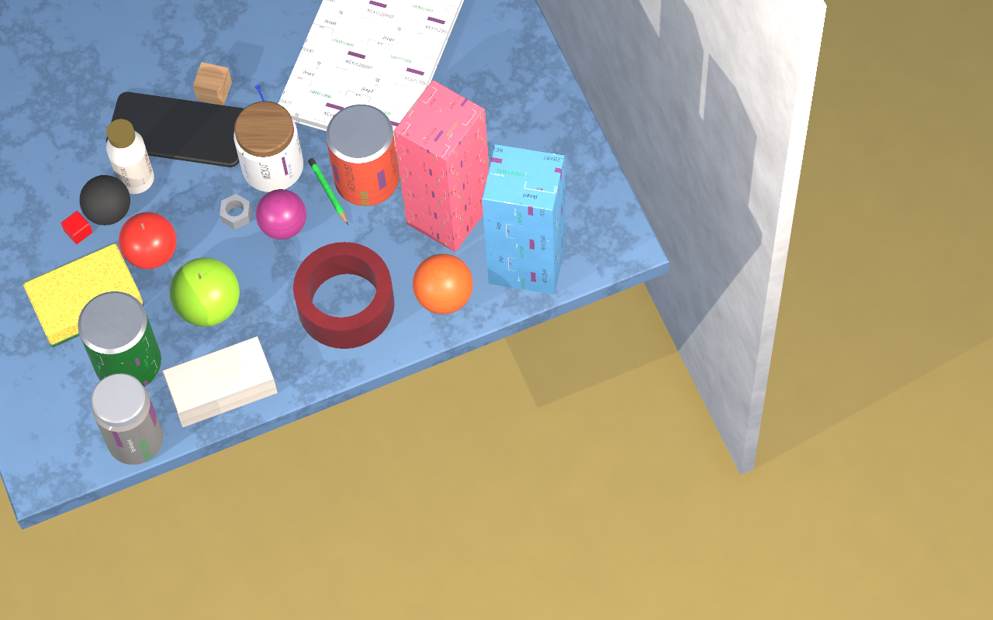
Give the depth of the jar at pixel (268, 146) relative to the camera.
2.8 m
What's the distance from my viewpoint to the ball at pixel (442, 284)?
2.8 m
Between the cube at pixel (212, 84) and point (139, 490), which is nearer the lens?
The cube at pixel (212, 84)
